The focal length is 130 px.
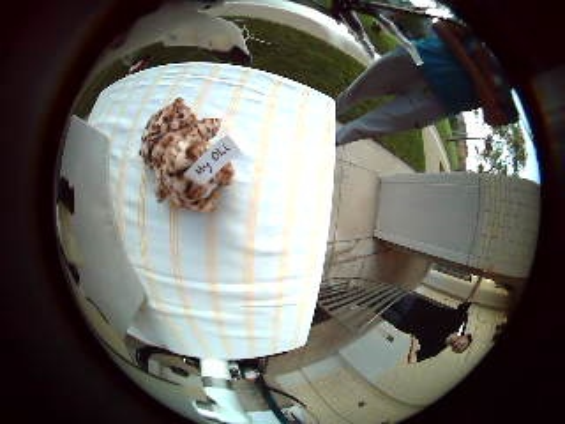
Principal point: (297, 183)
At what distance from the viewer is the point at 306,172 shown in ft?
0.817

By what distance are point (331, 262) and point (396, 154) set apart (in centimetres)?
179.9

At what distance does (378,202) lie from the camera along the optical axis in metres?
1.512

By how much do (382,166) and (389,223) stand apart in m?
0.734

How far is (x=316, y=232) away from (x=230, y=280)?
0.186 meters

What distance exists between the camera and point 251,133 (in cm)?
20.4

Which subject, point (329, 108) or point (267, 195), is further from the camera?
point (329, 108)

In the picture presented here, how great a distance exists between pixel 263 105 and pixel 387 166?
6.418 feet

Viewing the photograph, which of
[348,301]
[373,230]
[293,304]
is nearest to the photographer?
[293,304]

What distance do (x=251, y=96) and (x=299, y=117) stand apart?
98 millimetres

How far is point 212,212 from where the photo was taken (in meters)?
0.184

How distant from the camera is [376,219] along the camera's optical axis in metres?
1.509

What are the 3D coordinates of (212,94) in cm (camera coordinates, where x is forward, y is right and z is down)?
(17.0, -14.0, -17.1)

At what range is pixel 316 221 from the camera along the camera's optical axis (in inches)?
10.33

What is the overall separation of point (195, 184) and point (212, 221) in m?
0.099

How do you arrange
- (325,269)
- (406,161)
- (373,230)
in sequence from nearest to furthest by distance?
(325,269), (373,230), (406,161)

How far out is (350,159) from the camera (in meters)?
1.299

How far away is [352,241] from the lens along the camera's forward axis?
135.7cm

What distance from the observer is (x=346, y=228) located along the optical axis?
1.310m

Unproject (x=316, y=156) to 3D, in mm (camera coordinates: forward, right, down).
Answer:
(258, 45, -75)

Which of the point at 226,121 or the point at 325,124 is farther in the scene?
the point at 325,124

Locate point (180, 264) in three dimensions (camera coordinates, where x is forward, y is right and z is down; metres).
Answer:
(0.158, -0.186, 0.114)
